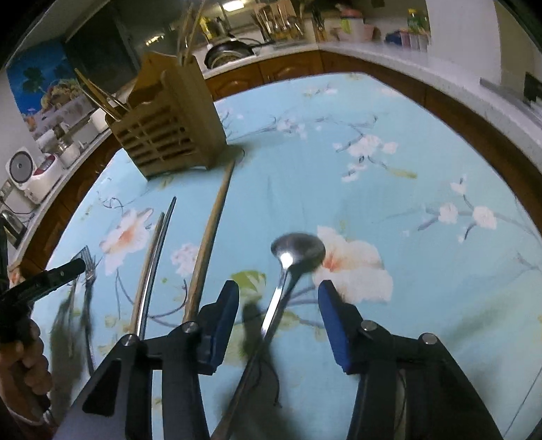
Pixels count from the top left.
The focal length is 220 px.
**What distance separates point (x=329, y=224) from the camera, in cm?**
about 15.5 cm

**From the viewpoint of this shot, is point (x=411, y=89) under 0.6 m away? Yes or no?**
yes

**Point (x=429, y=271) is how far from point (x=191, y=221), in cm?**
about 20.6 cm

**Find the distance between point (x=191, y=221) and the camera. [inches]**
about 7.9 in

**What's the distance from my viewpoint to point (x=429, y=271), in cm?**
about 10.9 cm

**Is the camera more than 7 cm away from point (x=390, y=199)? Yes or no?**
yes

